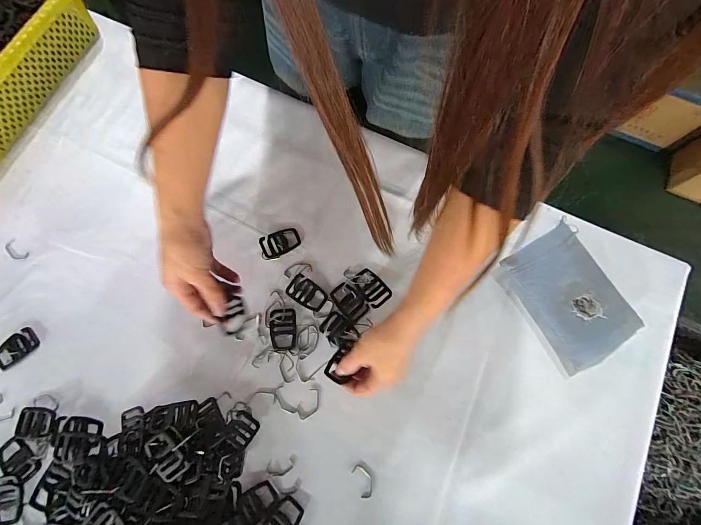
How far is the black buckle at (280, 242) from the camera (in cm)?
45.6
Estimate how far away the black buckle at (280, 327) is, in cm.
42.8
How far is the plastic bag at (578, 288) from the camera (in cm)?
42.9
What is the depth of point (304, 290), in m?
0.44
